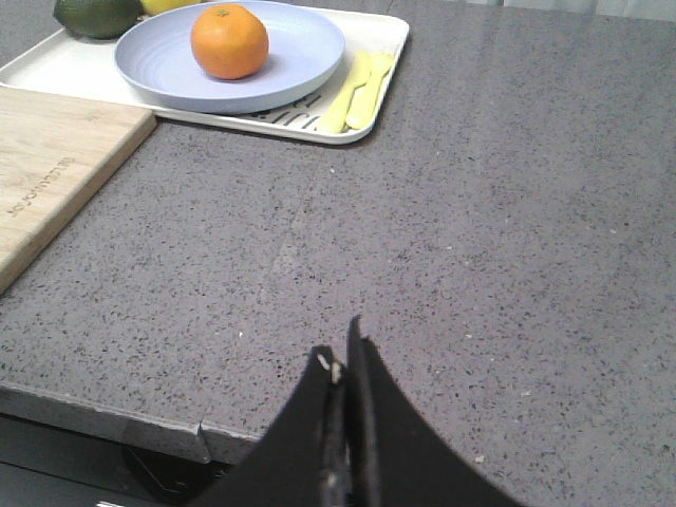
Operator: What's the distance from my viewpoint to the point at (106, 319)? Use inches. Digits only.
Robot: 12.5
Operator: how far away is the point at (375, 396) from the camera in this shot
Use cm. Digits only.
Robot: 8.8
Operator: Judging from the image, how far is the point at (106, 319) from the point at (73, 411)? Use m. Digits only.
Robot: 0.057
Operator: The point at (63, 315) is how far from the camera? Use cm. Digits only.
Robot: 32.0
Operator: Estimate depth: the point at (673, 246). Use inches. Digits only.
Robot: 14.3
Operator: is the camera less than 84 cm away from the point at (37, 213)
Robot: Yes.
